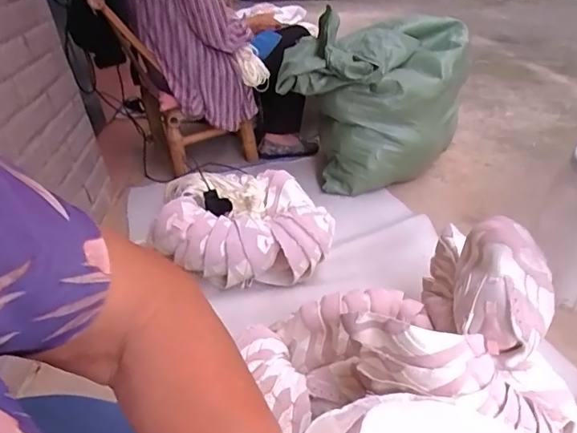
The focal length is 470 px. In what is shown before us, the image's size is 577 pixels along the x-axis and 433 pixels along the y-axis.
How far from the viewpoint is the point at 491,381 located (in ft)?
2.040

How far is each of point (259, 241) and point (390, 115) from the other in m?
0.553

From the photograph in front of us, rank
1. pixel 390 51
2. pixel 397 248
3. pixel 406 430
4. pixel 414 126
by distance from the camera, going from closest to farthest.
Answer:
pixel 406 430 < pixel 397 248 < pixel 414 126 < pixel 390 51

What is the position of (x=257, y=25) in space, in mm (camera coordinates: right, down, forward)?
(-100, -641, 1595)

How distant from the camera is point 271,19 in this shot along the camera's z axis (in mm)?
1582

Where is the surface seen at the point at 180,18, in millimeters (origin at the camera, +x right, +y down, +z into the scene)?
(-289, -538, 1312)

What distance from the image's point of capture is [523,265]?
2.265 feet

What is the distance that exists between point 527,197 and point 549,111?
3.332 feet

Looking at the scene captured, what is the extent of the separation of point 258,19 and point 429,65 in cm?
60.1

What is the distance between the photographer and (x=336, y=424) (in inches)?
22.86

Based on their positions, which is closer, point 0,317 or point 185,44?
point 0,317

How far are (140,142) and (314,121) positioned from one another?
2.054 ft

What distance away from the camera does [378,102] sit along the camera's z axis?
50.88 inches

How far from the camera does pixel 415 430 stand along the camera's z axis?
0.496 meters

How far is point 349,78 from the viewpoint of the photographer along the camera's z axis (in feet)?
4.081

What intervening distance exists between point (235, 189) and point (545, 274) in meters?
0.764

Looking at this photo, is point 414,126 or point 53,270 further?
point 414,126

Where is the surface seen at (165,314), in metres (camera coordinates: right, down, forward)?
(-0.070, 0.057, 0.280)

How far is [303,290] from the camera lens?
3.603 ft

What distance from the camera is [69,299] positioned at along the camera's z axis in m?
0.241

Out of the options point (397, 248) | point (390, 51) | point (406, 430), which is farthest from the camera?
point (390, 51)

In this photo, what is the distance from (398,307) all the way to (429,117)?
0.675m

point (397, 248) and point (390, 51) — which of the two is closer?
point (397, 248)
